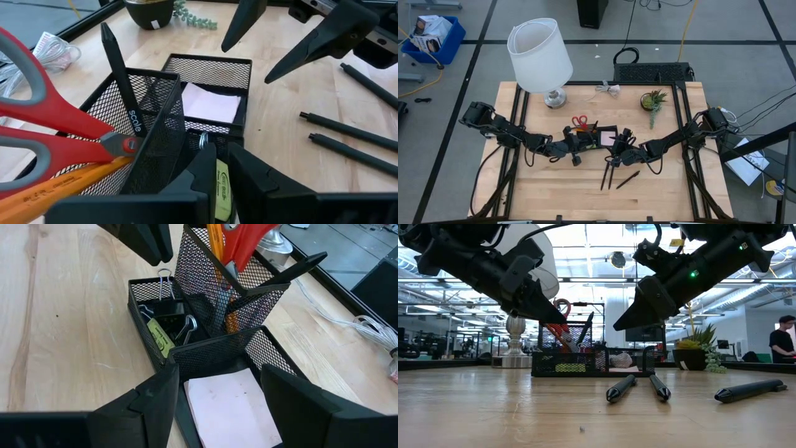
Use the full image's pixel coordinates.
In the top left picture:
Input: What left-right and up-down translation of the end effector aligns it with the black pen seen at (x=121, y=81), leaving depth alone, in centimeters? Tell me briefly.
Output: Roughly 6.7 centimeters to the left and 2.8 centimeters up.
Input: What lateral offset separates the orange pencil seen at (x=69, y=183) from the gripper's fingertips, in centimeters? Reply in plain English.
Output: Roughly 6.9 centimeters to the left for the orange pencil seen at (x=69, y=183).
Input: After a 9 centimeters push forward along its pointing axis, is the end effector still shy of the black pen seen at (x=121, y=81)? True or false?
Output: False.
